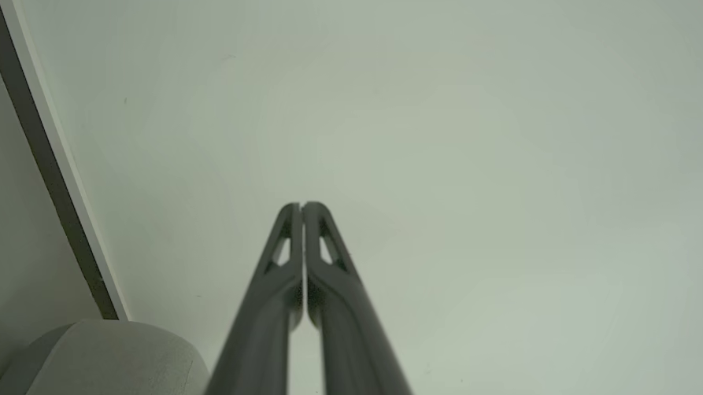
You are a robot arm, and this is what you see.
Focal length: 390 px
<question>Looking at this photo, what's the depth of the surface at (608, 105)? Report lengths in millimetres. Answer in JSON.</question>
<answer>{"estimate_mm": 690}</answer>
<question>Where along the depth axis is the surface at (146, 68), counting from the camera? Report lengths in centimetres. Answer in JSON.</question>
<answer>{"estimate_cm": 56.9}</answer>
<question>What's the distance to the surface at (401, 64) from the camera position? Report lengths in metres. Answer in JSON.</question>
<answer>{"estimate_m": 0.616}</answer>
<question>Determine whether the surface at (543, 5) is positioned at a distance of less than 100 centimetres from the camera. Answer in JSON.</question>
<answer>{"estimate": true}</answer>
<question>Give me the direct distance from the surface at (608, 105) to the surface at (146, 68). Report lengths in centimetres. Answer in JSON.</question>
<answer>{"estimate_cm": 76.5}</answer>
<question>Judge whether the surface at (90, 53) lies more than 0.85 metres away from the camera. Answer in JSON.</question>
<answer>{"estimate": false}</answer>
